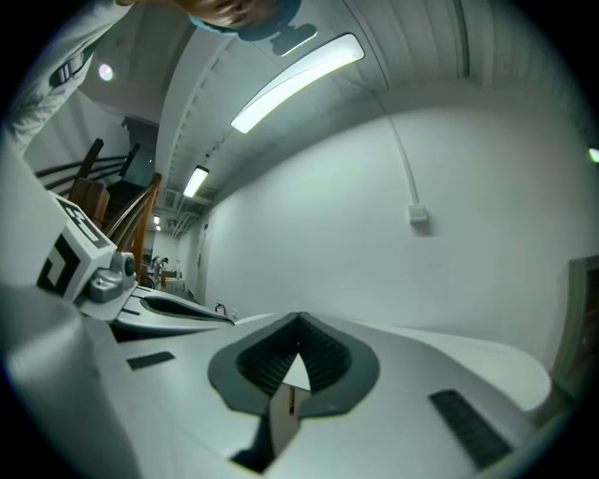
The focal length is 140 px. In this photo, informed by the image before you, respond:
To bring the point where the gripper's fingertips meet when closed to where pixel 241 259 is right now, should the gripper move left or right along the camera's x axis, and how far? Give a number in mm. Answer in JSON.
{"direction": "left", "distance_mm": 670}

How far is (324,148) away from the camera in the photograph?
3.569 feet

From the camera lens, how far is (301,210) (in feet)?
3.680

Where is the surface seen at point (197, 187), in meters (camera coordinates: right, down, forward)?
(-1.724, -0.914, 2.013)

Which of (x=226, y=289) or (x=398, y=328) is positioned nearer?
(x=398, y=328)

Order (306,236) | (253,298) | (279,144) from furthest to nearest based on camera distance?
(279,144), (253,298), (306,236)

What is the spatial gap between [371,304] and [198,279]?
3256mm

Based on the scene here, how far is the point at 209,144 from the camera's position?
1524 millimetres

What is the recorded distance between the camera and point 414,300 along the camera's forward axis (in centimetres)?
55.8

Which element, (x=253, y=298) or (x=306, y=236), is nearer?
(x=306, y=236)

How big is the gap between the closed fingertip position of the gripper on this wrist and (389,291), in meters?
0.748

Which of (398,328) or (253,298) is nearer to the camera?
(398,328)

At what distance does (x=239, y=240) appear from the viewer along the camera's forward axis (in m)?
1.698

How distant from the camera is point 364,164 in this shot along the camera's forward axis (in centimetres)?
84.1

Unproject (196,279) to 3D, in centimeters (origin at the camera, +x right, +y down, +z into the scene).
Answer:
(-239.5, 87.7, 279.0)

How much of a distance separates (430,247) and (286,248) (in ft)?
3.170

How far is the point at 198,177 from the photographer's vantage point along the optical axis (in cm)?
173.4

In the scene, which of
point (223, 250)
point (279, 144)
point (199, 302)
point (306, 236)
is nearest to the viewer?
point (306, 236)

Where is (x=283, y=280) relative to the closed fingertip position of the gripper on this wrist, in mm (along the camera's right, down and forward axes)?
(-128, 263, 1017)

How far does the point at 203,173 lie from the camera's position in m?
1.670

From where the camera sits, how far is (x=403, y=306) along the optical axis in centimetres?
58.4

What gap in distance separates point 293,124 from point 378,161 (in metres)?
1.125

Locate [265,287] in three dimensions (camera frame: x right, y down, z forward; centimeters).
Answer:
(-31.6, 42.6, 124.6)

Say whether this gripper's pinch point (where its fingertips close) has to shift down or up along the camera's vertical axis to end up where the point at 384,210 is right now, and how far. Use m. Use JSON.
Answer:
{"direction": "up", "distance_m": 0.227}

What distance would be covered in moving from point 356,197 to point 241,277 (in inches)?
55.40

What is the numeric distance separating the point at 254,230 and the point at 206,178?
180.4 centimetres

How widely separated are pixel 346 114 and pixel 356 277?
54.23 inches
